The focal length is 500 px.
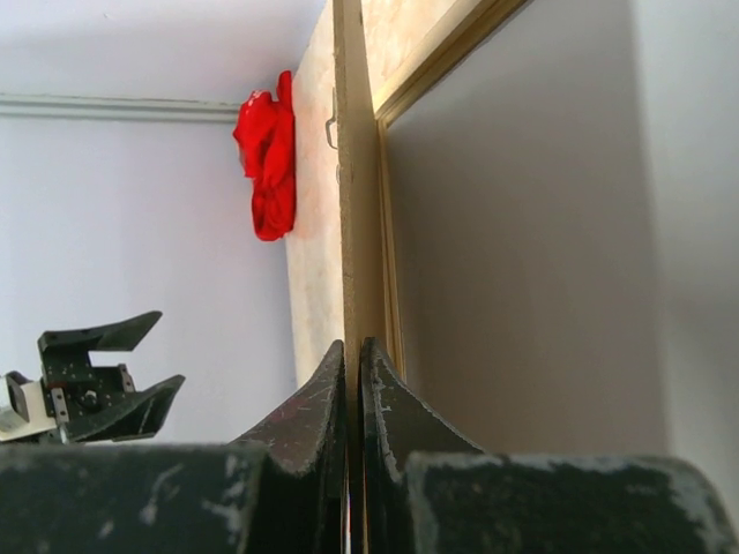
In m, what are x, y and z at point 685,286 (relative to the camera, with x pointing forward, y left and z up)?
(0.176, -0.113, -0.003)

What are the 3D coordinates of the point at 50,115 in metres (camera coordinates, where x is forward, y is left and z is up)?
(0.847, 0.544, 0.275)

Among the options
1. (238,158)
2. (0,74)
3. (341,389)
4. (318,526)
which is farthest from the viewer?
(238,158)

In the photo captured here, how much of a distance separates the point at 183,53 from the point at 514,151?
0.644 metres

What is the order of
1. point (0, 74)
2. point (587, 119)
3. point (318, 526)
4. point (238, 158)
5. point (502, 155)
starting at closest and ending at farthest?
point (318, 526) < point (587, 119) < point (502, 155) < point (0, 74) < point (238, 158)

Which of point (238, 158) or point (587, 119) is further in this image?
point (238, 158)

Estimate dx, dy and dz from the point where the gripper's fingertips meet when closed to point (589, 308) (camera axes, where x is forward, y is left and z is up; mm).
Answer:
(72, -101, 7)

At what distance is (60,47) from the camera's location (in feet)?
2.292

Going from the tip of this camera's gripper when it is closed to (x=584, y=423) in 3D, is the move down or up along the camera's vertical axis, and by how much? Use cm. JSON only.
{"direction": "down", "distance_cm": 4.6}

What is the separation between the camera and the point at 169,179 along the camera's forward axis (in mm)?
917

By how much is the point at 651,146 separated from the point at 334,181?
0.447 metres

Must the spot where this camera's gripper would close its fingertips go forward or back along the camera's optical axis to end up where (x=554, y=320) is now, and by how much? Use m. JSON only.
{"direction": "forward", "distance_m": 0.094}

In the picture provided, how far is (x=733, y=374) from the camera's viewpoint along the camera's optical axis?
0.532 feet

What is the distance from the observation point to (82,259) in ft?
2.826

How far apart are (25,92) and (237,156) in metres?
0.353

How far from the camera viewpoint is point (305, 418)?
8.6 cm

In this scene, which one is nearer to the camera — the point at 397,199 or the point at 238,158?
the point at 397,199

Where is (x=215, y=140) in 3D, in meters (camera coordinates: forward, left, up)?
(0.950, 0.293, 0.260)

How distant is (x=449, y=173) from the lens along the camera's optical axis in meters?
0.332

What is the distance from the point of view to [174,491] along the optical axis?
0.103 feet

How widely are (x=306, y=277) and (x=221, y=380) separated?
298 millimetres

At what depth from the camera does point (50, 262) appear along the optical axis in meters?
0.844

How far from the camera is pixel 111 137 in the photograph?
0.889 m

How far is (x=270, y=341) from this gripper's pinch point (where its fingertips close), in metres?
0.837

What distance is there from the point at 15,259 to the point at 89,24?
16.33 inches

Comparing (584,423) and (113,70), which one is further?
(113,70)
